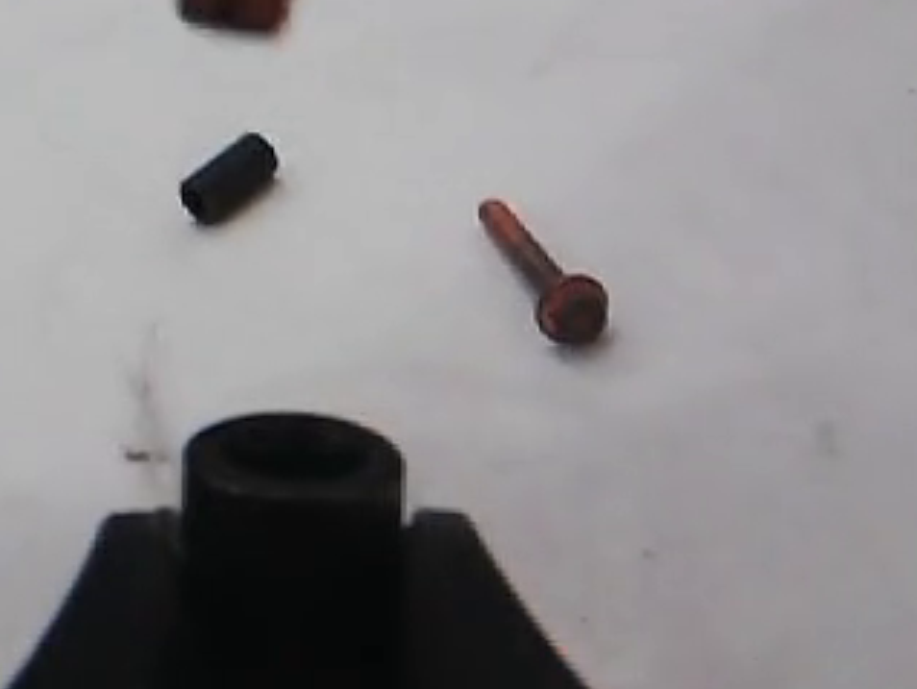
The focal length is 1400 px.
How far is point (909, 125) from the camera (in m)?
0.439
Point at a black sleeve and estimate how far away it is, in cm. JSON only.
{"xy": [289, 684], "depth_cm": 10.4}
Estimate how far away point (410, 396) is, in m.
0.387
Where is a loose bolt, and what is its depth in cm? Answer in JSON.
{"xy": [543, 266], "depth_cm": 40.3}
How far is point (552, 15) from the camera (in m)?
0.550
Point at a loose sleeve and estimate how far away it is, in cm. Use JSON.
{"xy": [232, 174], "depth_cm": 48.1}
